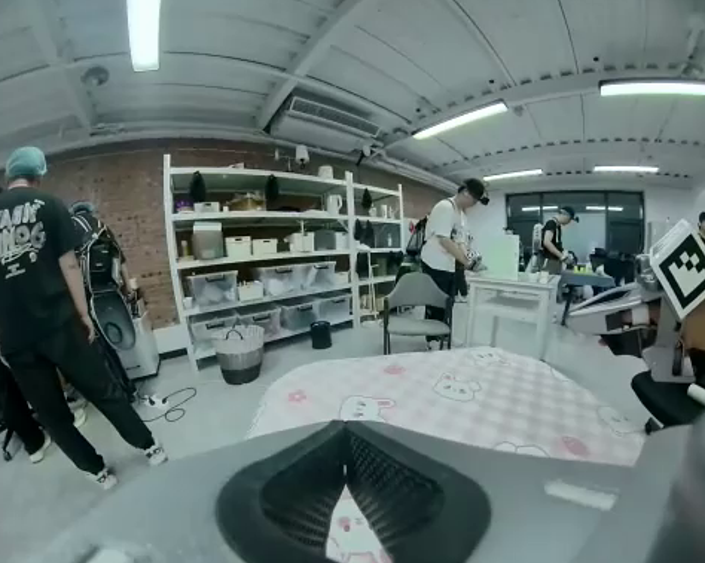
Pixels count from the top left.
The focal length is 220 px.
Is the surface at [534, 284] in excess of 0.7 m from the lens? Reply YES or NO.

YES

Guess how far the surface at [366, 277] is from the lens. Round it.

314 cm

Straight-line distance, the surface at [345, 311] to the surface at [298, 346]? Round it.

77 cm

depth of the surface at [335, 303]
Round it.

269 cm

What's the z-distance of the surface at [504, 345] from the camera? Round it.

221 cm

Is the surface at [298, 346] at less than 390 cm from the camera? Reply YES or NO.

YES

